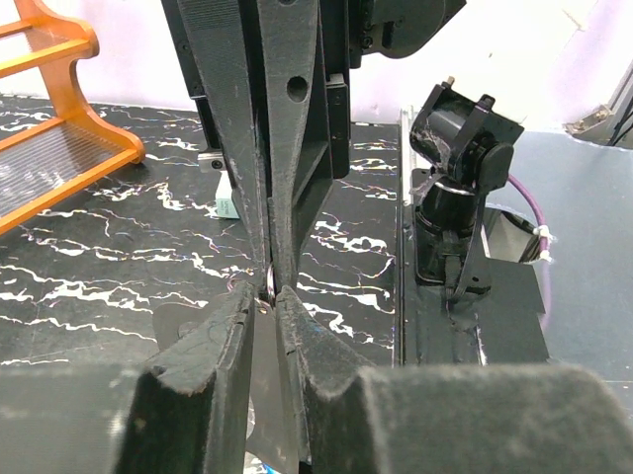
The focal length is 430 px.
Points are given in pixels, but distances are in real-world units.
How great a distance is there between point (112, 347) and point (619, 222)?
55.8 cm

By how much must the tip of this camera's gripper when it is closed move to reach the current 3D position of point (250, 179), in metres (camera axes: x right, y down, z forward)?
(-0.006, -0.041, 0.012)

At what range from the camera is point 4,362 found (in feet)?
1.08

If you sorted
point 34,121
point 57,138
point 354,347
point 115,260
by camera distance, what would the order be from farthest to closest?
point 34,121, point 57,138, point 115,260, point 354,347

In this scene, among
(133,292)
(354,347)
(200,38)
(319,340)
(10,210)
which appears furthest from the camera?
(10,210)

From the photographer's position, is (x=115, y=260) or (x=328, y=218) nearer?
(x=115, y=260)

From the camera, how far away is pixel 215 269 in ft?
1.40

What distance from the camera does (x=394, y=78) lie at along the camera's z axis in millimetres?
683

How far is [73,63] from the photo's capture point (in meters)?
0.52

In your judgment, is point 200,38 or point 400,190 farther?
point 400,190

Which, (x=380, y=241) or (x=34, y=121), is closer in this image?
(x=380, y=241)

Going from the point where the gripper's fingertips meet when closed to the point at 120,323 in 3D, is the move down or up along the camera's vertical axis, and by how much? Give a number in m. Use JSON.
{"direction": "down", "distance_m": 0.059}

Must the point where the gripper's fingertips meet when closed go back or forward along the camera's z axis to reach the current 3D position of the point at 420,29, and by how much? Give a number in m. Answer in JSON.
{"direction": "forward", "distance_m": 0.112}

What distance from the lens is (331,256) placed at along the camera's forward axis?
0.45m

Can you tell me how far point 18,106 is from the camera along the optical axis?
0.69 m

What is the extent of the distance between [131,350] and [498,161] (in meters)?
0.36

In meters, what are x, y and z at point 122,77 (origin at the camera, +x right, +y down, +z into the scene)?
(-0.336, -0.277, 0.708)

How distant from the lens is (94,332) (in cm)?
35.9

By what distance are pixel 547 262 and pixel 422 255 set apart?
0.426ft

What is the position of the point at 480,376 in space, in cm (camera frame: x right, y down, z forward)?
(1.3, 1.1, 3.5)

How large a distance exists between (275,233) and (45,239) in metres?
0.40

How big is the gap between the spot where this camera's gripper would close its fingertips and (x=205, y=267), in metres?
0.30

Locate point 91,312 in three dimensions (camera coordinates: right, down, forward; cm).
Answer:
(-20.9, 7.0, 37.5)

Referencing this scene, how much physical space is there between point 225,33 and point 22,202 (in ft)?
1.50

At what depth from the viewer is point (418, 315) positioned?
40.2cm

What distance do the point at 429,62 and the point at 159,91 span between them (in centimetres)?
44.1

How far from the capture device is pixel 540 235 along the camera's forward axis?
489 millimetres
